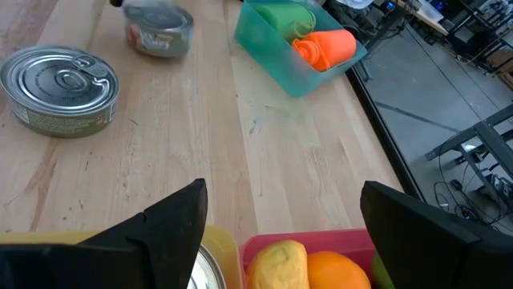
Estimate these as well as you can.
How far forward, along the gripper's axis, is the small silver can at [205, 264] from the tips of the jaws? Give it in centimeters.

2.0 cm

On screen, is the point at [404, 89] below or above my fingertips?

above

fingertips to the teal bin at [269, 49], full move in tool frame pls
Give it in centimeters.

0.9 cm right, 5.4 cm up and 36.2 cm forward

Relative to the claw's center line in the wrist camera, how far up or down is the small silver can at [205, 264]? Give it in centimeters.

6.3 cm down

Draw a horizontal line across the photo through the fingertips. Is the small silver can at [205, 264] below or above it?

below

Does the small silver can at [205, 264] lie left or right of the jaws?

left

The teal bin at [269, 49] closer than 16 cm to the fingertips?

no

